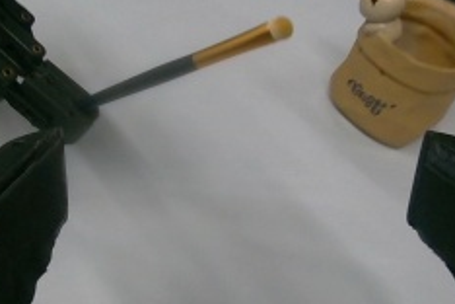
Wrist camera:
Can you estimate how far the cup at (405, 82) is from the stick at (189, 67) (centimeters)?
Around 16.0 centimeters, point to point.
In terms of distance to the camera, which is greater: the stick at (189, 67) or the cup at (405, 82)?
Looks like the cup.
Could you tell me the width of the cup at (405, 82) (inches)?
3.0 inches
